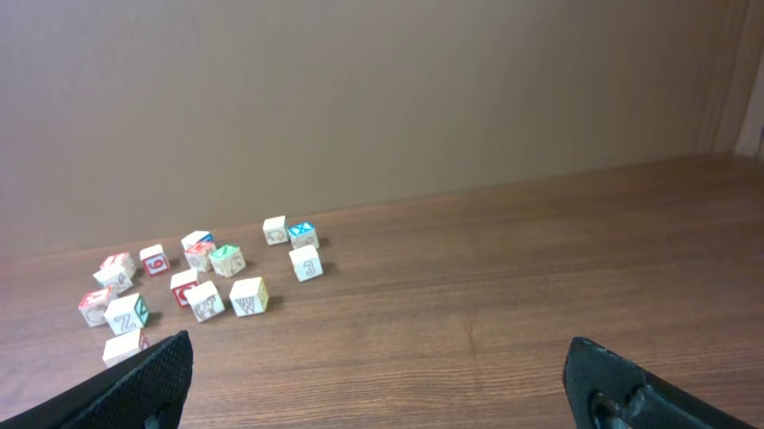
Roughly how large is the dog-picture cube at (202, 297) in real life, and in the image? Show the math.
Actual size ~ 3.7 cm
Opposite edges: (197, 286), (212, 316)
Apparent size = sqrt((212 - 197)**2 + (316 - 286)**2) = 34 px
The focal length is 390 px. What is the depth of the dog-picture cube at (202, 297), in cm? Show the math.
Distance = focal length * actual size / apparent size = 390 * 3.7 / 34 = 42.4 cm
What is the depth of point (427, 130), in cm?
58.5
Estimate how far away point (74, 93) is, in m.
0.558
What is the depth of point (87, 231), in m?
0.657
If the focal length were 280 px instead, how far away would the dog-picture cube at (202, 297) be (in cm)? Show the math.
Distance = focal length * actual size / apparent size = 280 * 3.7 / 34 = 30.5 cm
